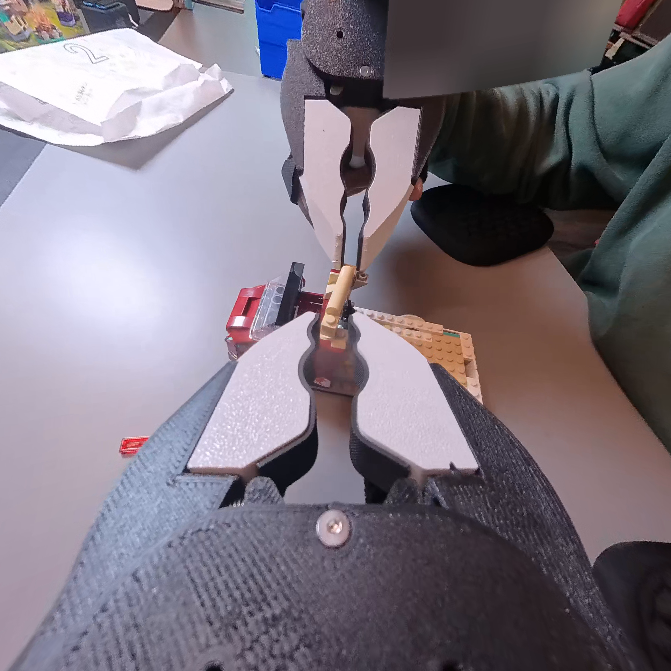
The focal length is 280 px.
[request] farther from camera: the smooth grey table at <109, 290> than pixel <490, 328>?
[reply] No.
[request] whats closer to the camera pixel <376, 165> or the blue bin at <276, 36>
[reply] Going with pixel <376, 165>.
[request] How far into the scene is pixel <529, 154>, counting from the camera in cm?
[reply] That's 31.0 cm.
